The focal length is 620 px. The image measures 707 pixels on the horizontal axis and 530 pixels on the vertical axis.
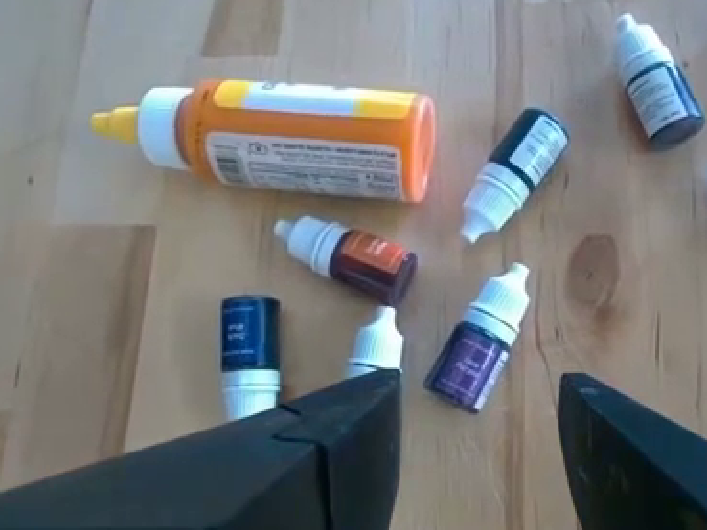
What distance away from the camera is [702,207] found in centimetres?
19.7

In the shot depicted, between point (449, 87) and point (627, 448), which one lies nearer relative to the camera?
point (627, 448)

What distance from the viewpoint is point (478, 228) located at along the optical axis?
200mm

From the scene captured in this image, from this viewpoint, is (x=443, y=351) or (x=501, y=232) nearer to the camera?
(x=443, y=351)

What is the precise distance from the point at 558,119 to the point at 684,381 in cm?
10.0

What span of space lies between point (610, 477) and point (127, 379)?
7.21 inches

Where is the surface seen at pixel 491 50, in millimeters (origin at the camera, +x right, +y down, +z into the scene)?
(52, -80, 230)

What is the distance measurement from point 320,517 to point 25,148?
0.245 metres

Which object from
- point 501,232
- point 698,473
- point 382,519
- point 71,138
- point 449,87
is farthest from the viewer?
point 71,138

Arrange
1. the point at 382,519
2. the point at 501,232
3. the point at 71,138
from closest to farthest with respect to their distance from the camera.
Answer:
the point at 382,519 → the point at 501,232 → the point at 71,138

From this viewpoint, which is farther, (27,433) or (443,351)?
(27,433)

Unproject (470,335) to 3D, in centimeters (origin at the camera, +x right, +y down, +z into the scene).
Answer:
(3.5, 2.1, 18.4)

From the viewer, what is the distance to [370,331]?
19.3cm

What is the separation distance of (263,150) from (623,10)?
0.142m

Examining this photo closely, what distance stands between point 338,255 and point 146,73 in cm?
12.0

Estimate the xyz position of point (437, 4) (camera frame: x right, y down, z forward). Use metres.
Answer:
(0.033, -0.100, 0.241)

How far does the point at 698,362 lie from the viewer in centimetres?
18.4

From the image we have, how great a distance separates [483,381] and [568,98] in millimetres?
109

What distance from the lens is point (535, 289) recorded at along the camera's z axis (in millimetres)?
201

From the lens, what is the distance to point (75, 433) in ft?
0.726

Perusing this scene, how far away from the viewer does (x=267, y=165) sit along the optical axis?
0.205 metres

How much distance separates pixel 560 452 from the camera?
0.185 metres

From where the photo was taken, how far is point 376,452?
0.082 m
